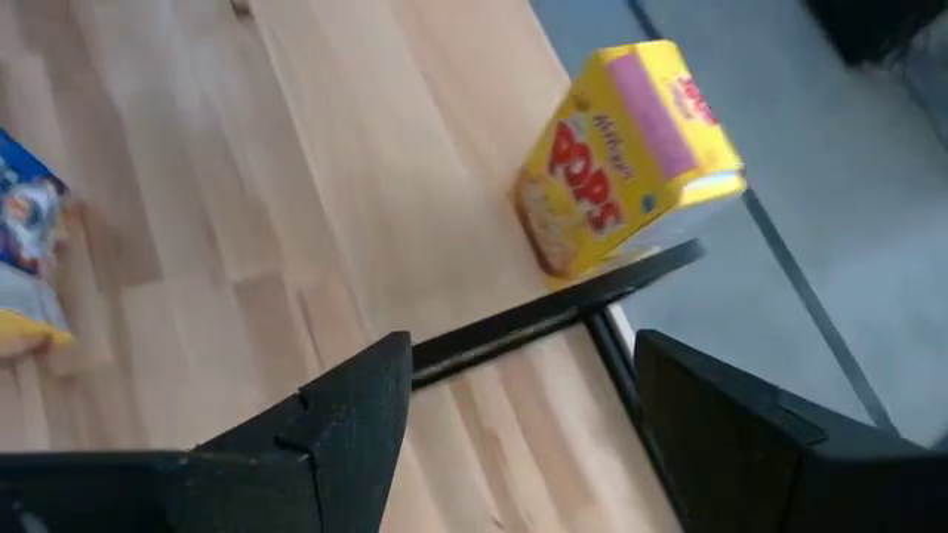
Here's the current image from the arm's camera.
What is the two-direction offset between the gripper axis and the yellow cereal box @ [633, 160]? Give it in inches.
The gripper should go 2.0 inches right and 1.1 inches up.
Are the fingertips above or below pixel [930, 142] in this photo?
In the photo, the fingertips are below pixel [930, 142].
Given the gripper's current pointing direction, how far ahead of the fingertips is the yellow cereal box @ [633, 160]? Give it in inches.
About 4.0 inches.
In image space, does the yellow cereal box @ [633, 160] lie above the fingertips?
Yes.
